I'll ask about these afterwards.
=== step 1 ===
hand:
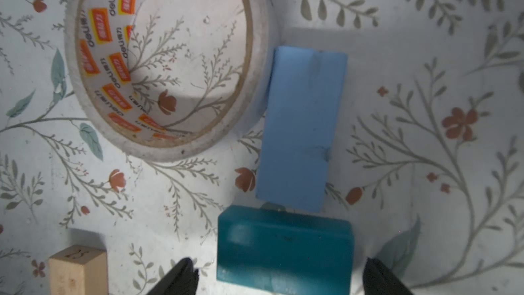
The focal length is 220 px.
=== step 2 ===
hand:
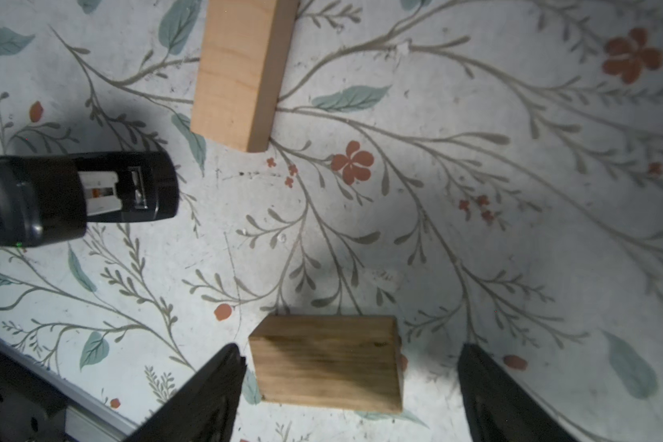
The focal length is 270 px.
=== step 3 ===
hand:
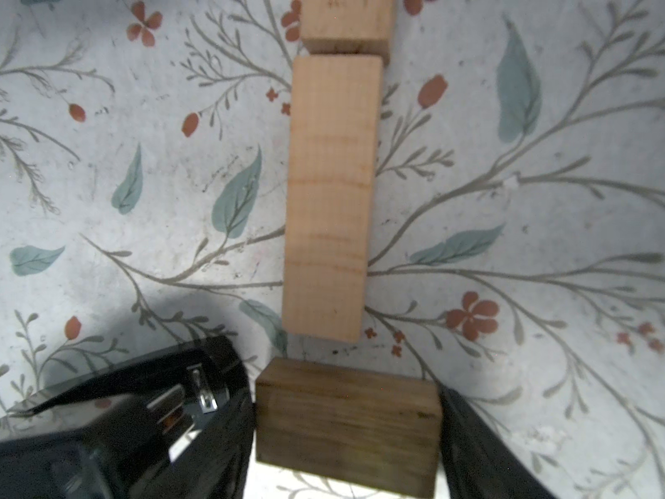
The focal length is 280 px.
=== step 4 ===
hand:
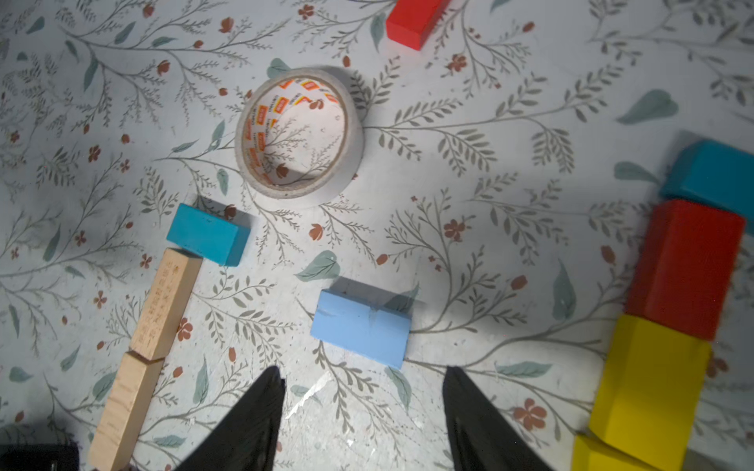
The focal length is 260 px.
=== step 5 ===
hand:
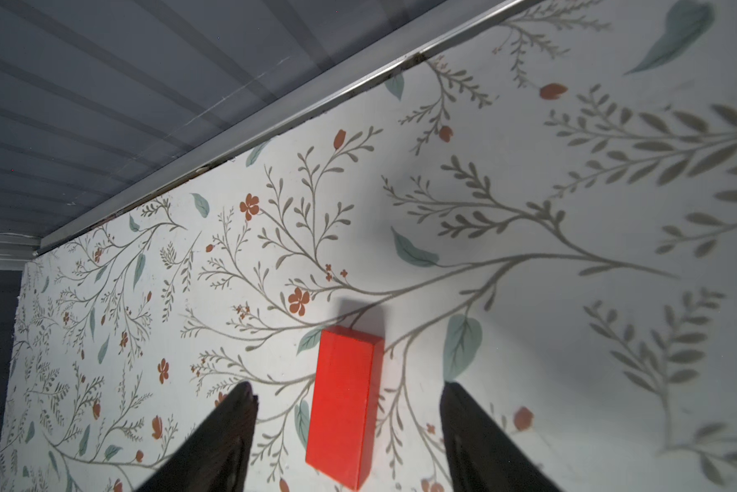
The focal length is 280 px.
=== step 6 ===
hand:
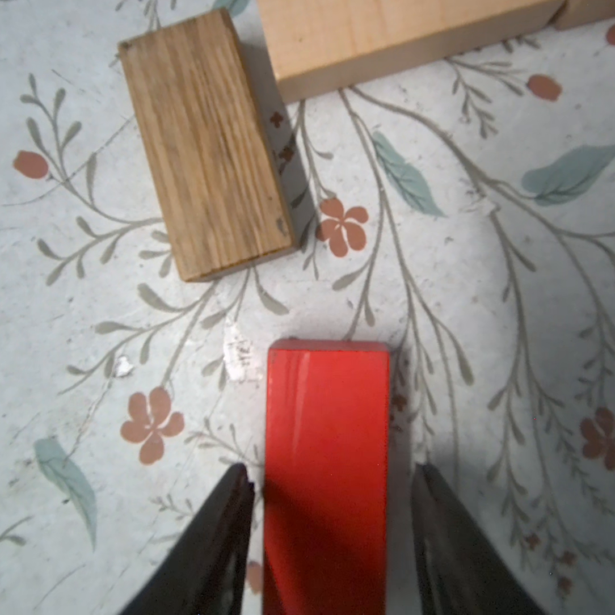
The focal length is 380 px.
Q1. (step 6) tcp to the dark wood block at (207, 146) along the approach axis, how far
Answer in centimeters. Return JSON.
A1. {"value_cm": 4}

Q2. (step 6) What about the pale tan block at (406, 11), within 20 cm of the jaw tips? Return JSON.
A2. {"value": true}

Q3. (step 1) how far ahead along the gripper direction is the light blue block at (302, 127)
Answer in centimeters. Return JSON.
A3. {"value_cm": 2}

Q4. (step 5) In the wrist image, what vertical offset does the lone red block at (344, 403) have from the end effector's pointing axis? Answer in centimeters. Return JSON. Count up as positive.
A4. {"up_cm": -3}

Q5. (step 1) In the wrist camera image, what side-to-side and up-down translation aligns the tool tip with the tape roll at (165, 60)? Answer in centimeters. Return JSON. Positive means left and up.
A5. {"left_cm": 6, "up_cm": 7}

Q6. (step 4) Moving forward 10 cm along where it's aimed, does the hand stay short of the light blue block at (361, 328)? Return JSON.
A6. {"value": false}

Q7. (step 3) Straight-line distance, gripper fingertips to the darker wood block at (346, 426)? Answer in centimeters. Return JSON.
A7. {"value_cm": 1}

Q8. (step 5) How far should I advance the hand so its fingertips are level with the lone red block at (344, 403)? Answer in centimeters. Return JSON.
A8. {"value_cm": 2}

